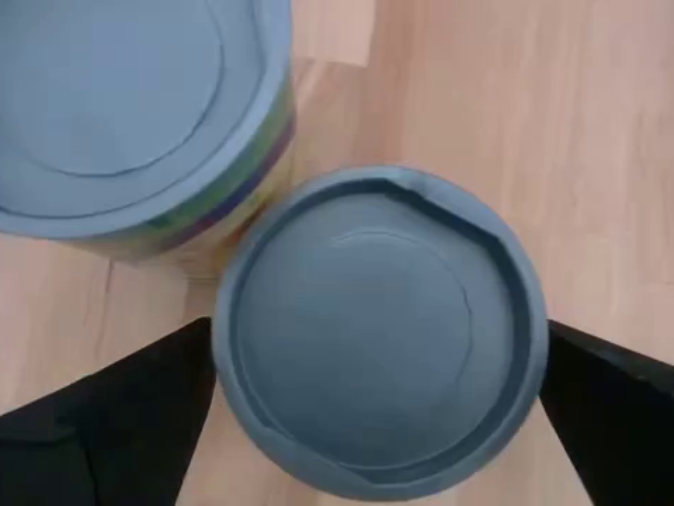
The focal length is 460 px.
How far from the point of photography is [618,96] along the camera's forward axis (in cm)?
15.7

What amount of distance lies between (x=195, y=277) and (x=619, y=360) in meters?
0.113

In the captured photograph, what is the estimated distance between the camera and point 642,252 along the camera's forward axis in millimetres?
149

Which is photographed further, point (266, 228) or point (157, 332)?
point (157, 332)

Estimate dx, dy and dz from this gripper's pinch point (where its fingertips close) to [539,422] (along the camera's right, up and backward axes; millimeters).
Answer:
(52, -33, -30)

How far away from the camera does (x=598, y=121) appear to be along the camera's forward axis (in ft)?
0.508

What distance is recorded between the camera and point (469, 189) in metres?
0.150

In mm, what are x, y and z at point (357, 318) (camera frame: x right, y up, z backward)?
(4, -13, -91)

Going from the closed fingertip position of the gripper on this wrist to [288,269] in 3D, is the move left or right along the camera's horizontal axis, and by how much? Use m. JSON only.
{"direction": "left", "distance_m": 0.020}

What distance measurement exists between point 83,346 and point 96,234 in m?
0.092

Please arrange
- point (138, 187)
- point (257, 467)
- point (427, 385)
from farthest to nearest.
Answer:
point (257, 467) → point (427, 385) → point (138, 187)

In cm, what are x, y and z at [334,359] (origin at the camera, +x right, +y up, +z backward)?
(0.0, -2.1, -9.0)

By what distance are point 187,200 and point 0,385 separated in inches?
4.51

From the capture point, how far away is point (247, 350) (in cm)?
8.9

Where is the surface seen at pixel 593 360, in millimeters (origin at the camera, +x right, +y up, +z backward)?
(47, -20, -83)

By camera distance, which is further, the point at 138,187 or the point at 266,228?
the point at 266,228

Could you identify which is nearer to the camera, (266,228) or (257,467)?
(266,228)

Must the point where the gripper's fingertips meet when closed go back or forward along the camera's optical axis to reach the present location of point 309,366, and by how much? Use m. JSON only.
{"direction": "back", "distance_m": 0.020}

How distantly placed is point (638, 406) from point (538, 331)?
0.020 m

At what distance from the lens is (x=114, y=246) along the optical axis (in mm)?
70

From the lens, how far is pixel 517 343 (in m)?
0.090

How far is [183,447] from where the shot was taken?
0.085 m

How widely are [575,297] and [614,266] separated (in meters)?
0.017

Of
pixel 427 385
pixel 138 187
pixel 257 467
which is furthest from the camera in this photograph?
pixel 257 467

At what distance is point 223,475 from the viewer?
0.134m

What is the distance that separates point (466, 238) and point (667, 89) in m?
0.123

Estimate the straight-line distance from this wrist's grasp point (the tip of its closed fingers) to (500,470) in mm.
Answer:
66
